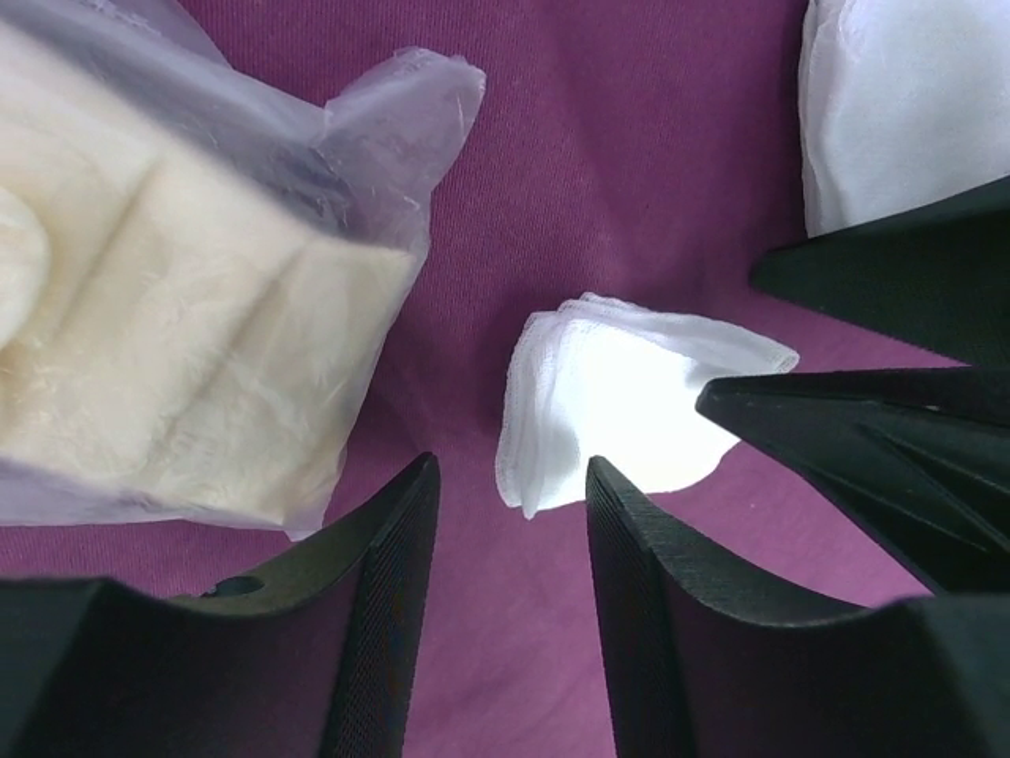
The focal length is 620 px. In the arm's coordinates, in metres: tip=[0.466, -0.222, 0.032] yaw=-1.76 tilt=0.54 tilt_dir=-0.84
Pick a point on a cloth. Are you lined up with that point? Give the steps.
Cloth: at (608, 375)
Going straight down, the gripper lands at: (510, 468)
Gap right in the image ≈ 0.022 m
Gap up in the image ≈ 0.025 m
Image right, in the arm's axes = (cos(yaw), sin(yaw)) = (cos(-1.76), sin(-1.76)) = (-0.188, -0.982)
Image up, in the arm's axes = (-sin(yaw), cos(yaw)) = (0.982, -0.188)
Move = gap right × image right + gap up × image up = 0.022 × (-0.188, -0.982) + 0.025 × (0.982, -0.188) = (0.020, -0.026) m
New position = tip + move = (0.466, -0.222) + (0.020, -0.026) = (0.486, -0.248) m
Distance to move = √(0.020² + (-0.026)²) = 0.033 m
Lined up (within 0.02 m)? 0.033 ≥ 0.02, so no
